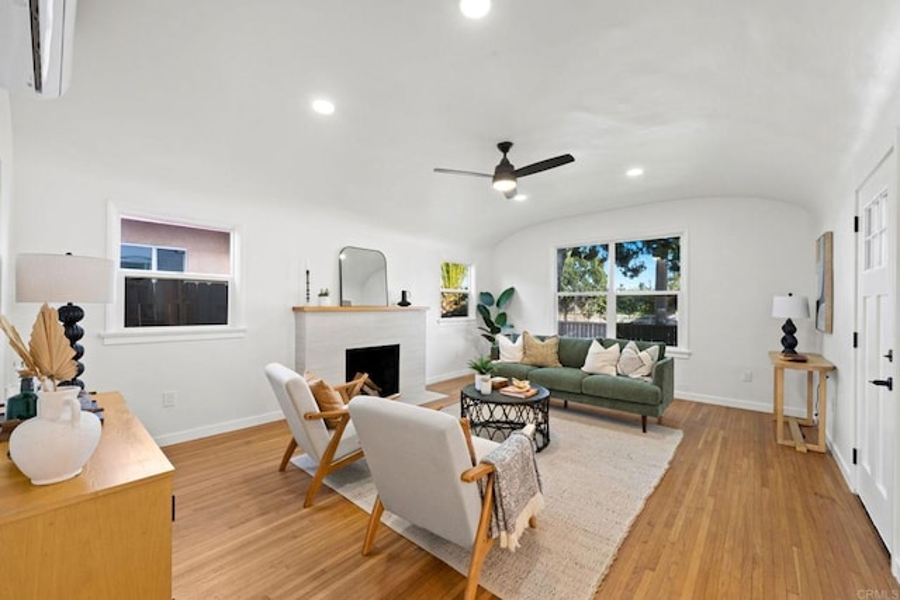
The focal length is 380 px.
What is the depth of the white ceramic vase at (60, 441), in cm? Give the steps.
Edges: (57, 387), (57, 482)
Physical size: about 29.3 cm
Size in the image = 482 - 387 = 95 px
Distance = focal length * physical size / size in the image = 380 * 29.3 / 95 = 117.2 cm
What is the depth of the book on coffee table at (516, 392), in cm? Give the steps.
Edges: (499, 390), (536, 393)
Physical size: about 34.2 cm
Size in the image = sqrt((536 - 499)^2 + (393 - 390)^2) = 37 px
Distance = focal length * physical size / size in the image = 380 * 34.2 / 37 = 351.2 cm
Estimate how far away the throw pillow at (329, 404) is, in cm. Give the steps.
Edges: (314, 379), (335, 429)
Physical size: about 38.8 cm
Size in the image = sqrt((335 - 314)^2 + (429 - 379)^2) = 54 px
Distance = focal length * physical size / size in the image = 380 * 38.8 / 54 = 273.0 cm
